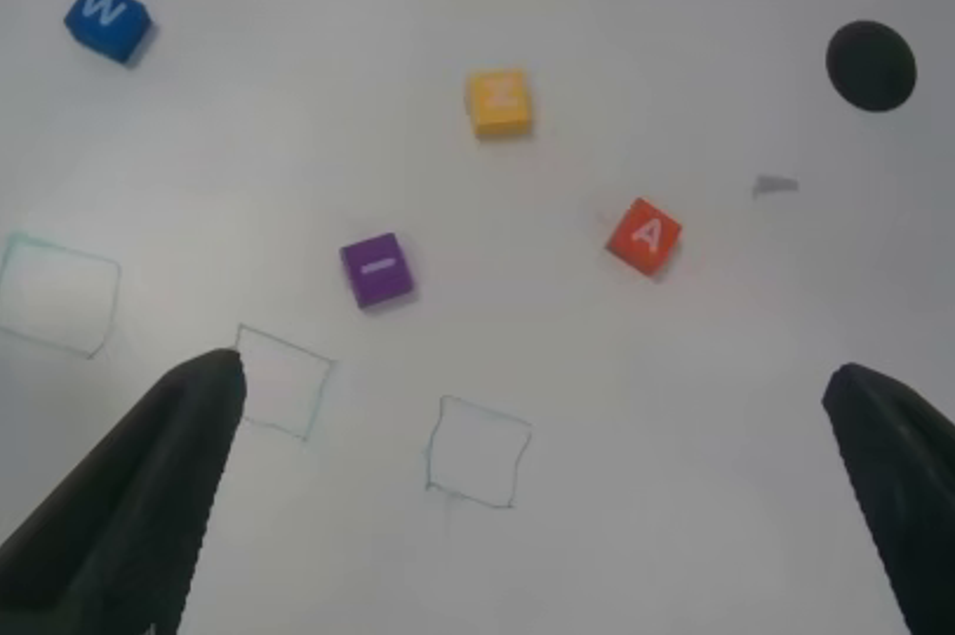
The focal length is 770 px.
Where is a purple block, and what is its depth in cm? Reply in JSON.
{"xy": [377, 269], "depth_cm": 39.1}
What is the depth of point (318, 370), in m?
0.40
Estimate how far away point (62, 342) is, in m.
0.38
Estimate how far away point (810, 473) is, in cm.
42.6
